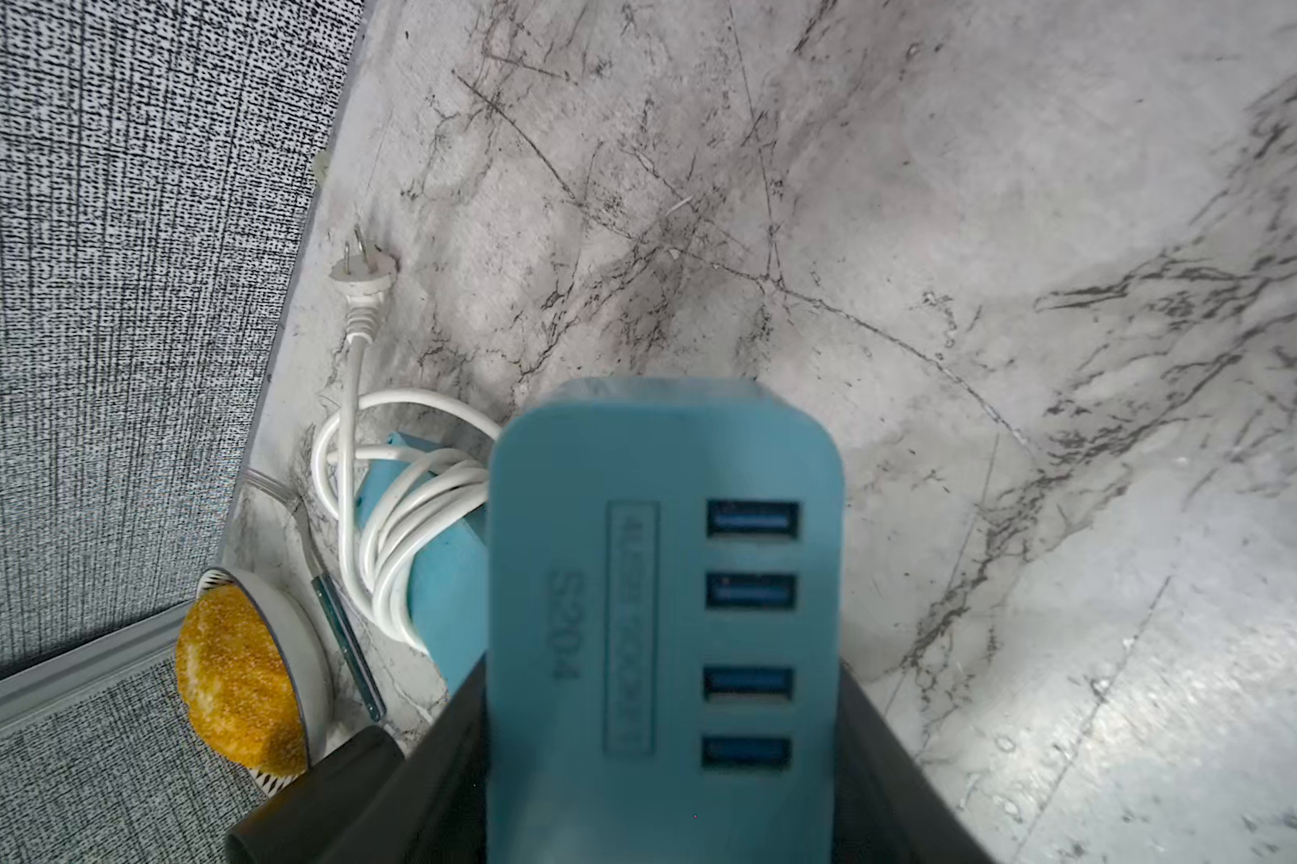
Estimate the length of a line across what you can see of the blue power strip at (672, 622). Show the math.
True size ≈ 4.9 cm
Edge pixels: (489, 620), (838, 625)
Apparent size = √((838 − 489)² + (625 − 620)²) = 349 px
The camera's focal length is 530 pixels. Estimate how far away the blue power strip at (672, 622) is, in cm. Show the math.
Distance from the camera = focal length × true size / apparent size = 530 × 4.9 / 349 = 7.4 cm
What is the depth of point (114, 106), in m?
0.262
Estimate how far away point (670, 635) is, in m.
0.075
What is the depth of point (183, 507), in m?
0.511
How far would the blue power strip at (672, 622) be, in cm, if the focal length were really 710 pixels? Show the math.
Distance from the camera = focal length × true size / apparent size = 710 × 4.9 / 349 = 10.0 cm
